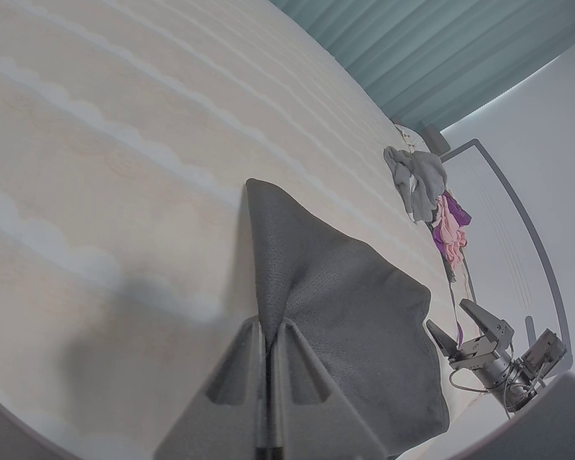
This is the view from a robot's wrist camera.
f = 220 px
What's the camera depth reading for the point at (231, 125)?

16.8 cm

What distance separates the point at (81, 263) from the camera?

7.0 cm

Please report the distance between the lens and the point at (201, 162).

13.5 cm

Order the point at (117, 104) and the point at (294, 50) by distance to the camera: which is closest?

the point at (117, 104)

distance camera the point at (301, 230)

15.4 cm

